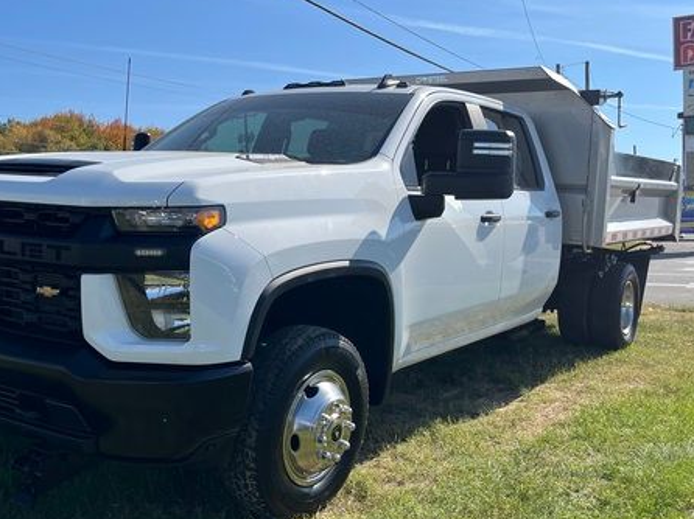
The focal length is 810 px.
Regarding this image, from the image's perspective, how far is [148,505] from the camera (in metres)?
3.45

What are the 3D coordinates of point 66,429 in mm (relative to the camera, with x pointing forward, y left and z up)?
(2878, 1021, -620)

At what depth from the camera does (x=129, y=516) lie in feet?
11.0

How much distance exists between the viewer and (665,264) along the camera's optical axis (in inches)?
864

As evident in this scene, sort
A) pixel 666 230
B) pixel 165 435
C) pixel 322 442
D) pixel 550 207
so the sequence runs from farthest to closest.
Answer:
pixel 666 230, pixel 550 207, pixel 322 442, pixel 165 435

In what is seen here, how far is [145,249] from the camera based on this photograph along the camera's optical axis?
281 centimetres

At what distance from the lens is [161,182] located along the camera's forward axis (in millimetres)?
2903

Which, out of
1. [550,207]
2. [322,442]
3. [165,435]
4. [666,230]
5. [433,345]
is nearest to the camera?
[165,435]

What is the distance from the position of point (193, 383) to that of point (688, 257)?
25875 mm

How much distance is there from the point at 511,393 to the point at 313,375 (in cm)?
274

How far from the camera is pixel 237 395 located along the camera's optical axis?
2955 millimetres

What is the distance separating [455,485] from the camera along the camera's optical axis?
12.5 feet

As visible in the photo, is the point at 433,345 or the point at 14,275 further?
the point at 433,345

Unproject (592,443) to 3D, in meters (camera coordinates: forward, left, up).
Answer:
(4.51, -1.34, -1.01)

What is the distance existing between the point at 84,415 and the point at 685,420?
12.0 ft

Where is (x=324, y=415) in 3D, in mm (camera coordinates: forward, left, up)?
(3410, 97, -660)

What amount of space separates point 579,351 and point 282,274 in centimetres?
473

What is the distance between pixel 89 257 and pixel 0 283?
1.73 ft

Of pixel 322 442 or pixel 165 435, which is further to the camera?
pixel 322 442

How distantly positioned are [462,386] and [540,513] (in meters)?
2.36

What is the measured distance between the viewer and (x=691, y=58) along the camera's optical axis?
108ft

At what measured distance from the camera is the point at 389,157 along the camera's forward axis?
4010 mm

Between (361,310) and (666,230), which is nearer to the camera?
(361,310)
